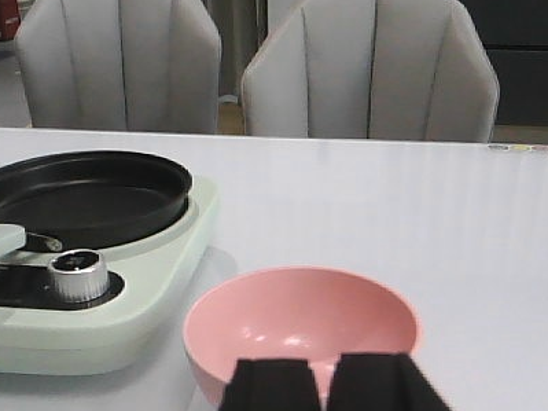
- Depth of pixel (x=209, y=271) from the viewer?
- roughly 555 millimetres
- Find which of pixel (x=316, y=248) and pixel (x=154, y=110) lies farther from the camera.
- pixel (x=154, y=110)
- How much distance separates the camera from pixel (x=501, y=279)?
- roughly 543 millimetres
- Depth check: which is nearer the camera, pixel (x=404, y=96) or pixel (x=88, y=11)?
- pixel (x=404, y=96)
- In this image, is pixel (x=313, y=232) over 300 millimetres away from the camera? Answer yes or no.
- yes
